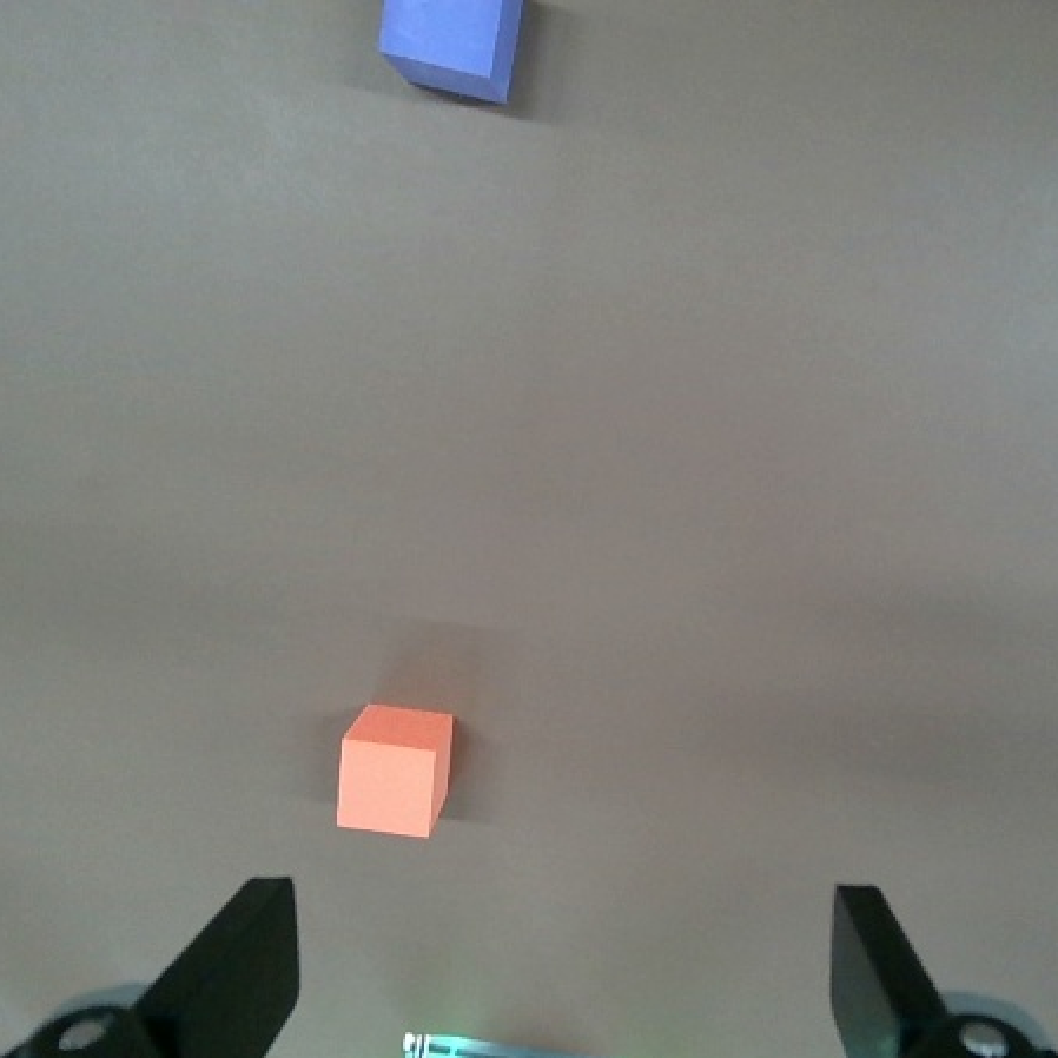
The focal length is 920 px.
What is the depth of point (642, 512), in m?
0.598
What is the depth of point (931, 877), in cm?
66.8
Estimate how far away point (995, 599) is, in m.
0.614
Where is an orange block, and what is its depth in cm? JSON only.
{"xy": [394, 755], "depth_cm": 57.4}
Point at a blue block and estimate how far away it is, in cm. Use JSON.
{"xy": [446, 45], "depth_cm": 47.5}
